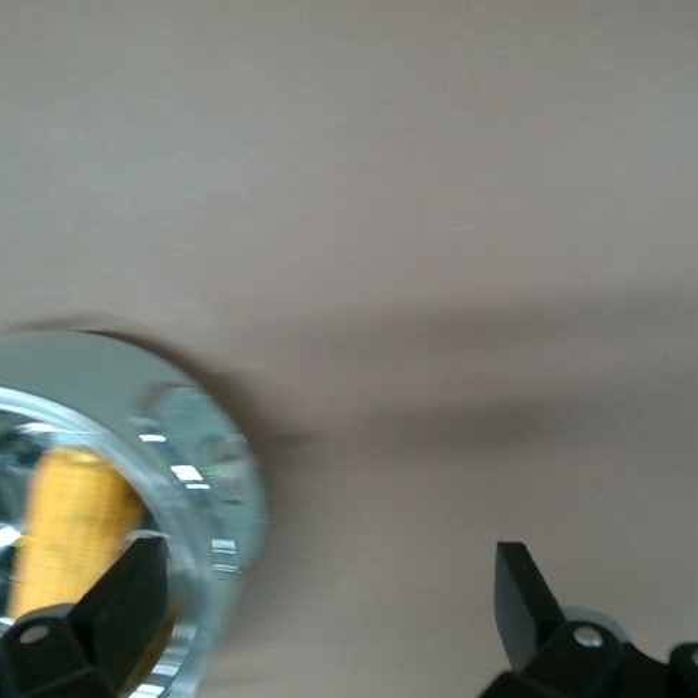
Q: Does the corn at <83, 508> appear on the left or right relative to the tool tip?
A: Left.
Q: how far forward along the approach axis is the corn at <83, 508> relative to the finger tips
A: 15.9 cm.
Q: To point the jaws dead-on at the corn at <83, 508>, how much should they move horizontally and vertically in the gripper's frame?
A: Left 15.7 cm, then down 5.0 cm.
